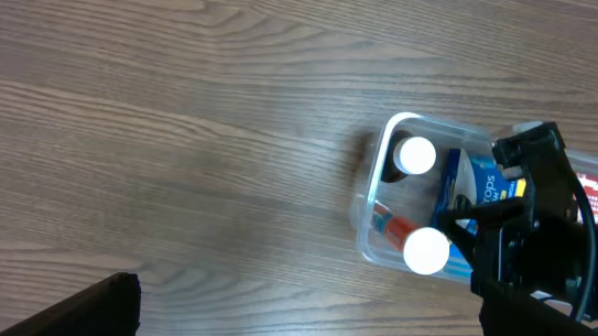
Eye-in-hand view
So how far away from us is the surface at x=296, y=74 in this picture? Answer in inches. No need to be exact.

It's 15 inches away.

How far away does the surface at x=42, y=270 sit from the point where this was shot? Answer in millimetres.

Close to 380 millimetres.

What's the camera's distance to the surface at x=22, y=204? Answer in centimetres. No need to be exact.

Estimated at 38 centimetres.

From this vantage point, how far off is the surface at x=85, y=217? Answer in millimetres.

381 millimetres or so.

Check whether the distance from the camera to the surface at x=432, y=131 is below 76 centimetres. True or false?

true

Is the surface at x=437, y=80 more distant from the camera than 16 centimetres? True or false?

true

